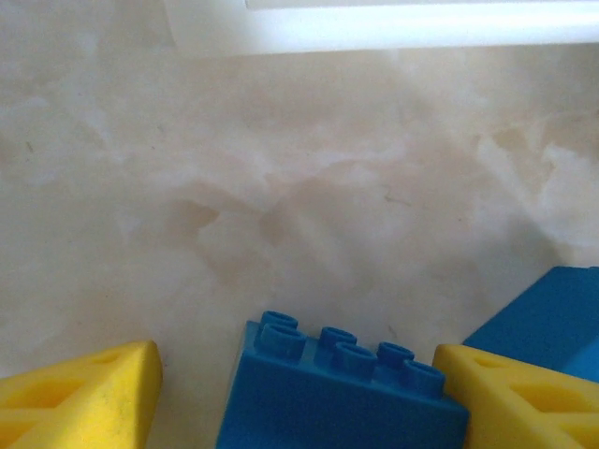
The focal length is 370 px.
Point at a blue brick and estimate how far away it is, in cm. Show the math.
Pixel: (306, 393)
Endpoints: (233, 380), (444, 380)
Span in pixels = 444 − 233 = 211 px
True span ≈ 4.4 cm
Depth = focal length × true span ÷ span in pixels = 370 × 4.4 ÷ 211 = 7.7 cm
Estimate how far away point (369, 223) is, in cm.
10.6
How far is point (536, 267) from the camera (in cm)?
11.0
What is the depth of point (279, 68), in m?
0.105
